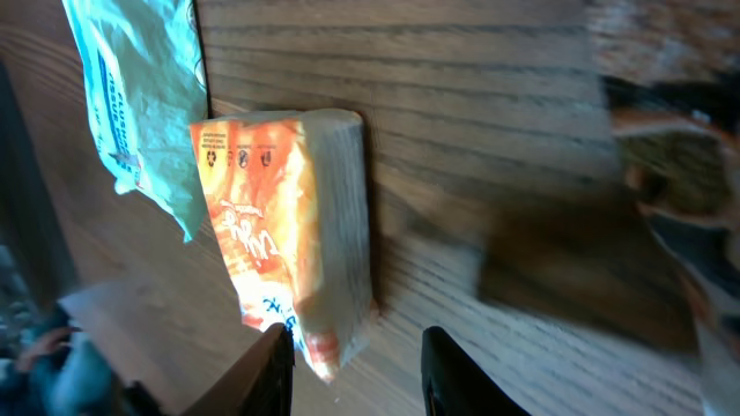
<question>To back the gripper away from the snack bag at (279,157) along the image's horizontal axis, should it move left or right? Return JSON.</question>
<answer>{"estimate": "right"}</answer>
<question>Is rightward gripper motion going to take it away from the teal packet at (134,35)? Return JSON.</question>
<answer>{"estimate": true}</answer>
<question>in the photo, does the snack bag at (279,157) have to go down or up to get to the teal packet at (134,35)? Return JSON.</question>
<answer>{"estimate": "up"}</answer>
